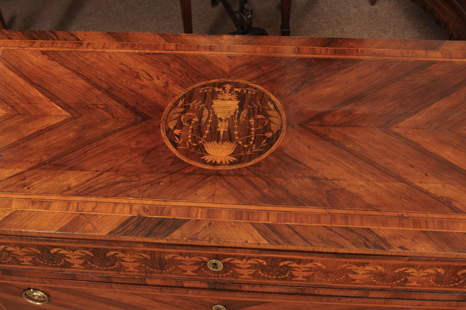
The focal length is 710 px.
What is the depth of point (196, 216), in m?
1.71
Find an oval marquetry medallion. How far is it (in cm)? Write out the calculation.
Location: (223, 124)
Edges: (160, 128), (285, 121)
Size in pixels = √((285 - 160)² + (128 - 121)²) = 125 px
Physical size ≈ 33.0 cm
Distance from the camera = focal length · physical size / size in pixels = 710 · 33.0 / 125 = 187.4 cm
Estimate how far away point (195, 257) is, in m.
1.76
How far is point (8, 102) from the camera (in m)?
1.95
